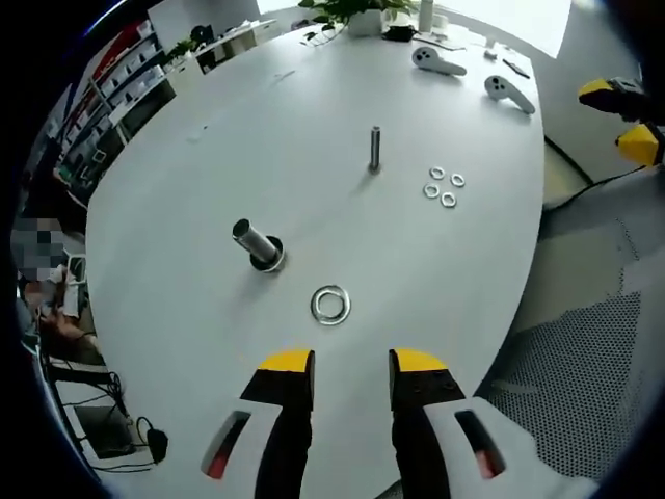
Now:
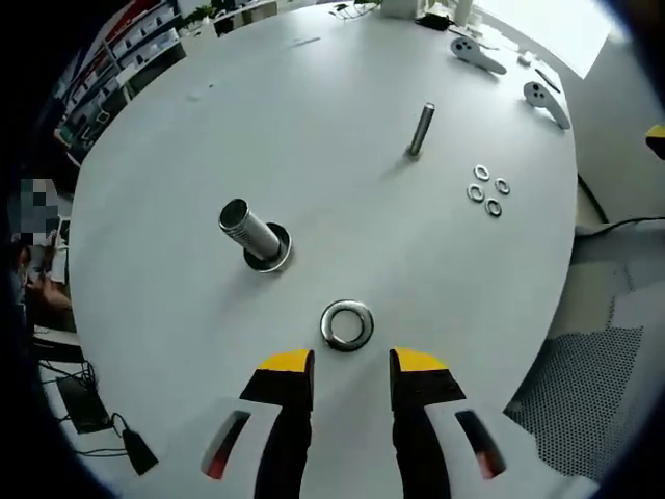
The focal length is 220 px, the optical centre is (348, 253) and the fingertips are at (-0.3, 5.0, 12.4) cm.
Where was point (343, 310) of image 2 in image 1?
[327, 293]
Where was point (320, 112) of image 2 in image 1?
[300, 142]
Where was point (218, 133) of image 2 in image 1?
[218, 168]
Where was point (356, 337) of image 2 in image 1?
[338, 313]
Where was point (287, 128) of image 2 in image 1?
[274, 159]
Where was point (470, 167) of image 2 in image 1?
[426, 170]
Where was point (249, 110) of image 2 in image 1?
[242, 146]
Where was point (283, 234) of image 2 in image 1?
[278, 243]
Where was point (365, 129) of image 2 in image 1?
[336, 153]
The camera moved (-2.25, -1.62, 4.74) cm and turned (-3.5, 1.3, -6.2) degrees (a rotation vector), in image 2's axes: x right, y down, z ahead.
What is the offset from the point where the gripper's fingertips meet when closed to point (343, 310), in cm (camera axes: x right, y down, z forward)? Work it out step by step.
Same point in image 1: (327, 293)
Lens distortion: small
With the camera's turn undone = (327, 293) rotated by (3.5, -1.3, 6.2) degrees = (319, 277)
Parallax in y = 277 − 310 = -33 px
Pixels from centre = 277 − 253 = 24 px
Depth = (focal length × move down − pixels from centre × move ahead) / parallax = (220 × (-1.62) − 24 × 4.74) / (-33) = (-356.4 − 113.76) / (-33) = -470.16 / (-33) = 14.2 cm
Right of the camera = (x − centre x) × depth / focal length = (343 − 348) × 14.2 / 220 = -0.3 cm
Down from the camera = (y − centre y) × depth / focal length = (310 − 253) × 14.2 / 220 = 3.7 cm
Offset = (right, down, depth) − fingertips = (-0.3, 3.7, 14.2) − (-0.3, 5.0, 12.4) = (0.0, -1.3, 1.8) cm
Between the fingers? no
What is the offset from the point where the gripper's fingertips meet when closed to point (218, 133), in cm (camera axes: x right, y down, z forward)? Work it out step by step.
Same point in image 1: (218, 168)
Lens distortion: too large to triangulate
Depth by eye ≈ 19.7 cm
Right of the camera ≈ -15.2 cm
Down from the camera ≈ -14.1 cm
Offset = (right, down, depth) − fingertips = (-15.2, -14.1, 19.7) − (-0.3, 5.0, 12.4) = (-14.9, -19.1, 7.3) cm
Between the fingers? no
